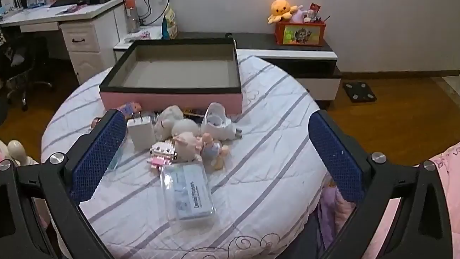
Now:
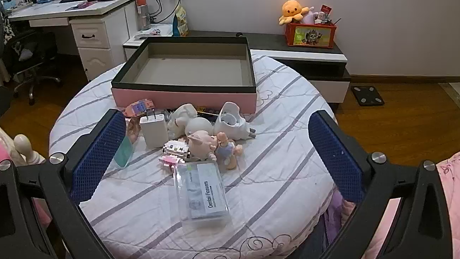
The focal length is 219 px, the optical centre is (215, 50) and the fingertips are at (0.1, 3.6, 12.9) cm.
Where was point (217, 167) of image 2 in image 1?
[202, 168]
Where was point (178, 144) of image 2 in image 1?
[165, 145]
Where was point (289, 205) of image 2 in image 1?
[276, 204]
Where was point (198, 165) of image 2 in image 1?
[184, 166]
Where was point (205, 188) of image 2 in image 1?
[191, 188]
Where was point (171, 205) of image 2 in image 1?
[159, 205]
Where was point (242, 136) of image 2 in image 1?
[229, 136]
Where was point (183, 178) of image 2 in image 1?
[170, 179]
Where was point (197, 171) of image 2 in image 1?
[183, 172]
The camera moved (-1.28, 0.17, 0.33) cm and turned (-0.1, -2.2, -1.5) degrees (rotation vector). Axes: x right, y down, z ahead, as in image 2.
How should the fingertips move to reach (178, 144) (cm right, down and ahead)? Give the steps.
Same point in image 1: (165, 145)
Lens distortion: too large to triangulate
Depth by eye ≈ 30.5 cm
Right of the camera ≈ -5.6 cm
Down from the camera ≈ 14.1 cm
Offset = (right, down, depth) - fingertips = (-5.6, 14.1, 30.5) - (0.1, 3.6, 12.9) = (-5.7, 10.5, 17.6) cm
Between the fingers? no
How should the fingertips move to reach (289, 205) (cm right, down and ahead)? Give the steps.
Same point in image 1: (276, 204)
Lens distortion: too large to triangulate
Depth by eye ≈ 21.9 cm
Right of the camera ≈ 9.6 cm
Down from the camera ≈ 20.0 cm
Offset = (right, down, depth) - fingertips = (9.6, 20.0, 21.9) - (0.1, 3.6, 12.9) = (9.5, 16.4, 9.0) cm
Between the fingers? no
